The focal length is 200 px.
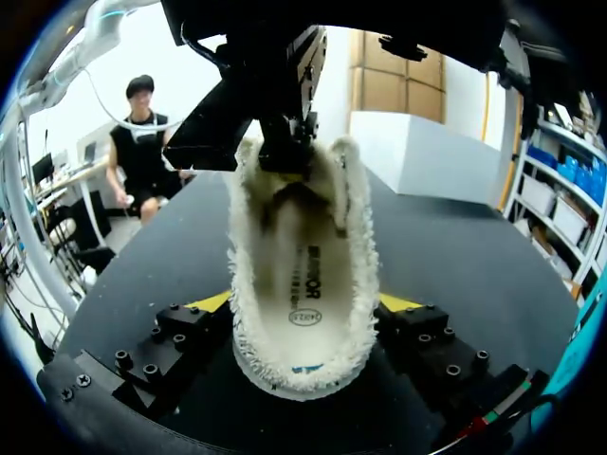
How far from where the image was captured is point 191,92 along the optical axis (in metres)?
1.150

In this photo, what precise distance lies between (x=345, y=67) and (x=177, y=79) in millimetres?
1335

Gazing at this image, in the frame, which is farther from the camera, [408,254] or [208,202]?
[208,202]

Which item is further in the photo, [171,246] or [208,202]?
[208,202]

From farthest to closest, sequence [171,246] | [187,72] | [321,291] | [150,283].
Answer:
1. [187,72]
2. [171,246]
3. [150,283]
4. [321,291]

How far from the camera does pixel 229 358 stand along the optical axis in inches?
3.50

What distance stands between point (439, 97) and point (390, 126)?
142.1cm

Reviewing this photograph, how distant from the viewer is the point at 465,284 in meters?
0.142

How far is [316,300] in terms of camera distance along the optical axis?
101 millimetres

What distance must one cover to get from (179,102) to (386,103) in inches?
62.80

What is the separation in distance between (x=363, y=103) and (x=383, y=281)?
1.355m

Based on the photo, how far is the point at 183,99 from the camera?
3.836 feet

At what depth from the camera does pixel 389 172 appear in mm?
353

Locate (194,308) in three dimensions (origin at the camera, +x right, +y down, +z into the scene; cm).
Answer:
(-5.3, 4.0, 8.1)

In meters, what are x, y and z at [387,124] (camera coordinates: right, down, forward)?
(0.162, -0.199, 0.337)

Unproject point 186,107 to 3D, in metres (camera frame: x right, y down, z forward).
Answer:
(-0.960, -0.955, 1.215)

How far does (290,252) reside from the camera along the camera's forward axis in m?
0.122

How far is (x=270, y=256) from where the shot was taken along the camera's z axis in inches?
4.56

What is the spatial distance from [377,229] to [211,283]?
18.1 cm

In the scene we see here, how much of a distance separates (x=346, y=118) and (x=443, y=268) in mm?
1427

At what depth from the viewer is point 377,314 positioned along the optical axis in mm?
93

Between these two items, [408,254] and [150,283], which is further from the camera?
[408,254]

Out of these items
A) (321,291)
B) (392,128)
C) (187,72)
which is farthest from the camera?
(187,72)
